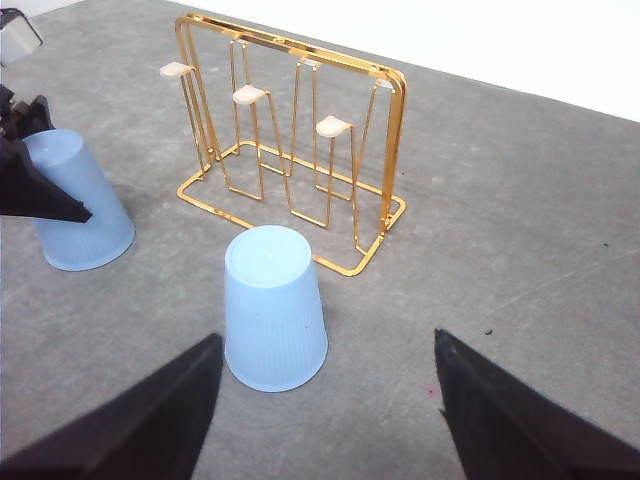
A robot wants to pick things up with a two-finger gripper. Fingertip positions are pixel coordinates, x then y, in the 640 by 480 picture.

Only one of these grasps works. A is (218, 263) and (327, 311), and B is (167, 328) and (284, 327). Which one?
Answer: A

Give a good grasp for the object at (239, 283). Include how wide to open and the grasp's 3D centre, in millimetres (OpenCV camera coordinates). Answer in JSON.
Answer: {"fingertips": [[211, 302], [332, 287]], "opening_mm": 81, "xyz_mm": [-38, 38, 304]}

